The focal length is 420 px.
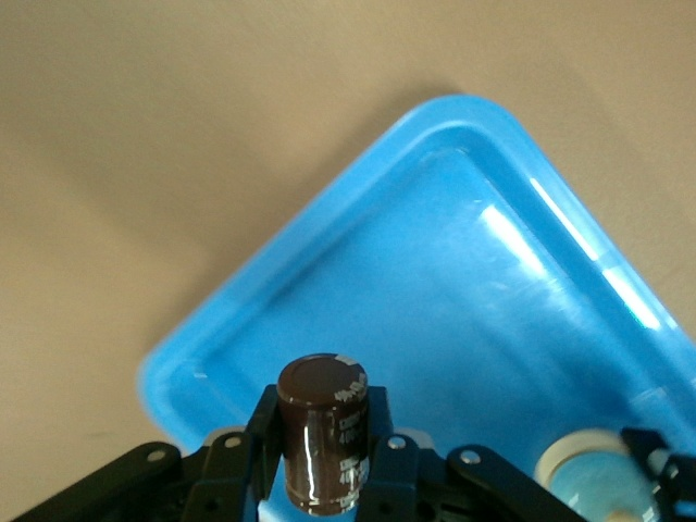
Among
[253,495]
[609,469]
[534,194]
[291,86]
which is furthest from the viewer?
[609,469]

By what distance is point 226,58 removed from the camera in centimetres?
22.0

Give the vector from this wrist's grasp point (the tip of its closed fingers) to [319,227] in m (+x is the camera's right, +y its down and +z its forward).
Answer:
(-0.006, -0.081, 0.046)

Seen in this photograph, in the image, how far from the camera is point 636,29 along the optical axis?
0.20 metres

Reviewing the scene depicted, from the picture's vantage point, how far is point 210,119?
23.0 cm

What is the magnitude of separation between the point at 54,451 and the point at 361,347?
0.25 metres

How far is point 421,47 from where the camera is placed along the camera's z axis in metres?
0.21

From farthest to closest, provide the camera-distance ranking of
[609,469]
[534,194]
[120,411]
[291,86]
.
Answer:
[120,411], [609,469], [291,86], [534,194]

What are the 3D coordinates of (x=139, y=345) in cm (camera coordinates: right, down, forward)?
(-14.0, 5.3, 27.8)

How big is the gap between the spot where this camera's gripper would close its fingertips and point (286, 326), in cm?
10.4

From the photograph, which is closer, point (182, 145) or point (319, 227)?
point (319, 227)

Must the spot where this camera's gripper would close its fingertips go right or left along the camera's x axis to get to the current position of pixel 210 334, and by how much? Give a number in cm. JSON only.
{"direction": "left", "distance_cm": 6.9}

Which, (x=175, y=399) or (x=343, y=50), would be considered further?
(x=175, y=399)

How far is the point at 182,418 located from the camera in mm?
258

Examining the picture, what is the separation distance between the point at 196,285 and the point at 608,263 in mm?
227

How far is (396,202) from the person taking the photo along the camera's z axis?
233mm

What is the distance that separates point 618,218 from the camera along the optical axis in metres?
0.23

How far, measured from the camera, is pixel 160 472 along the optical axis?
0.343 ft

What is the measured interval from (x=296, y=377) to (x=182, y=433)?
16.0 centimetres

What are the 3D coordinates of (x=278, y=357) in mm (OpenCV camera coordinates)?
(-46, 58, 268)

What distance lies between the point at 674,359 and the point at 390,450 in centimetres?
18.1

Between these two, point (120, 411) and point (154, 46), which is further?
point (120, 411)

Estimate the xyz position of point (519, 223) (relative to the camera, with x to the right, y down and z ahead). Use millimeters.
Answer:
(92, -23, 229)

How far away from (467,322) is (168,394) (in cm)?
18.5

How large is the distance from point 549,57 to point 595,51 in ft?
0.07

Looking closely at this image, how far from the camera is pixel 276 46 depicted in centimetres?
21.7

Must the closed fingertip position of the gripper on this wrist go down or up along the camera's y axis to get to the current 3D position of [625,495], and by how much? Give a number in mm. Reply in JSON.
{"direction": "down", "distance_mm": 65}
